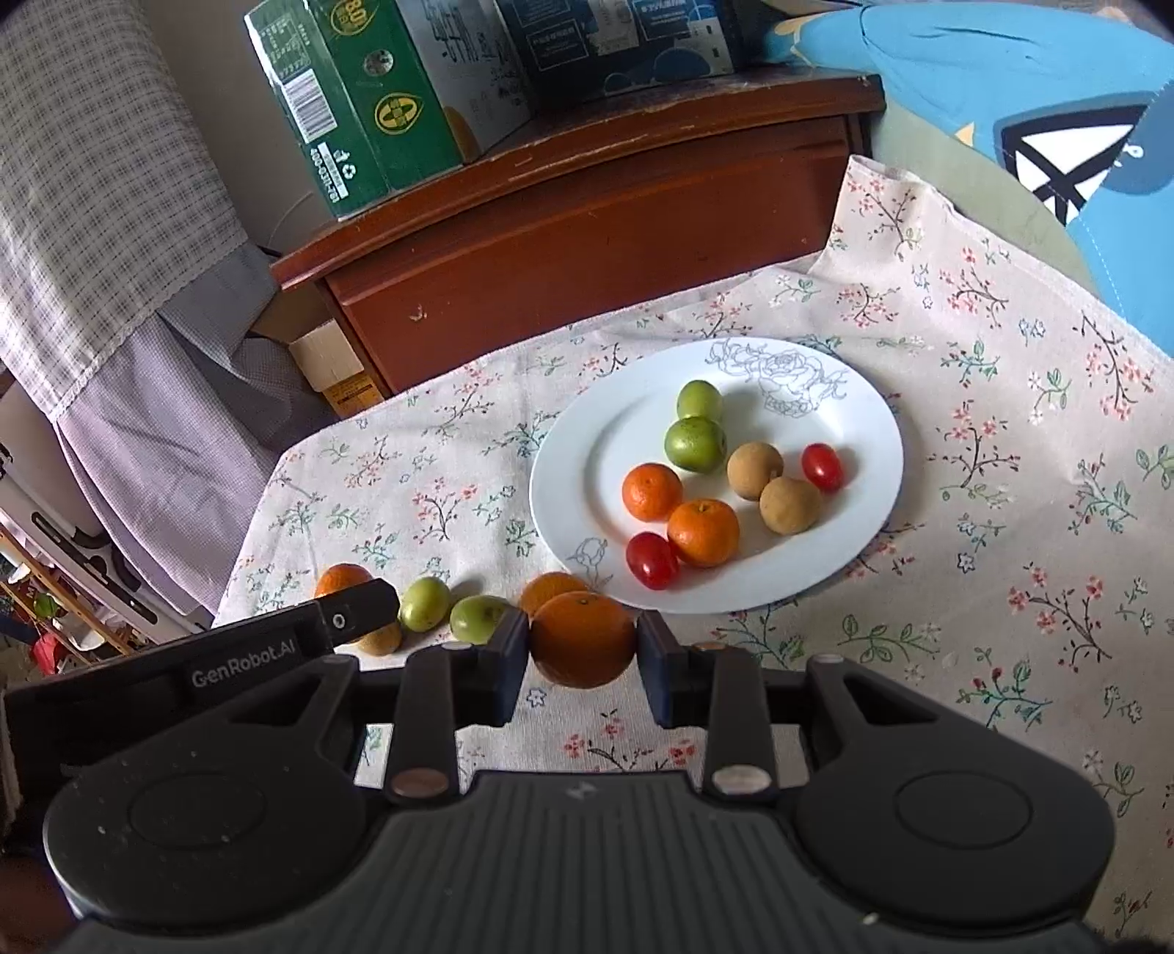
For the sentence 'the oval red tomato @ (650,555) is ___ than the white plate @ (789,395)', which word would give a correct statement, bigger or smaller?

smaller

If the oval red tomato @ (650,555) were tagged 'small' and the white plate @ (789,395) tagged 'large', would the tags be wrong?

no

